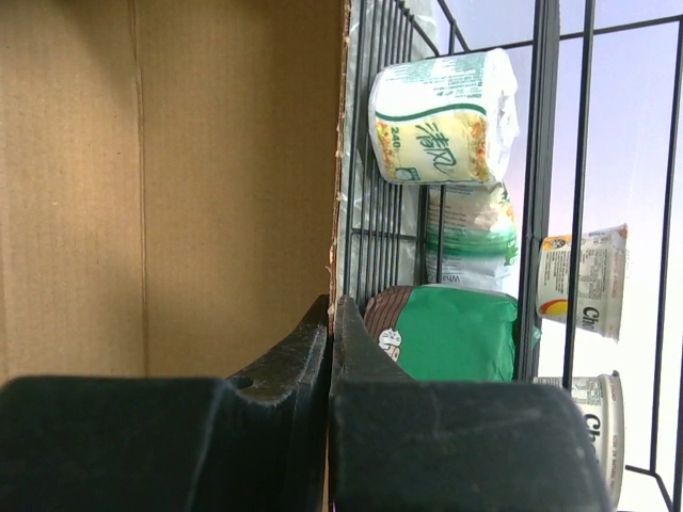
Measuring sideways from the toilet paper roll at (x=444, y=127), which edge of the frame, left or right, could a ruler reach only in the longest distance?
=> Left
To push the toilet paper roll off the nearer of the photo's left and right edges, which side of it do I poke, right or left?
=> Left
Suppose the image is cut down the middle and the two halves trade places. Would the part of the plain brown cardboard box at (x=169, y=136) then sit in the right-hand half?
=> Yes
